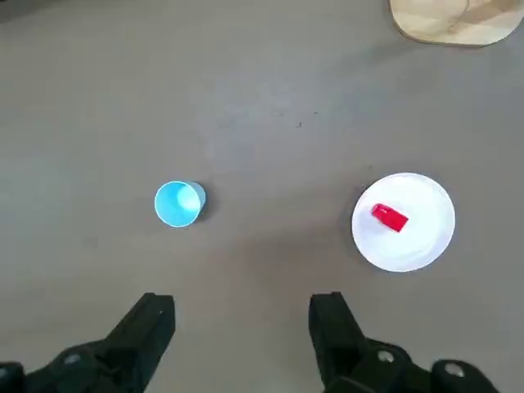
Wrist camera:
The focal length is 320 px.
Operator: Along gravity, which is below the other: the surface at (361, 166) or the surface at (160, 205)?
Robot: The surface at (361, 166).
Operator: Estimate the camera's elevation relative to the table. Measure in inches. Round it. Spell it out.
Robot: Twenty-three inches.
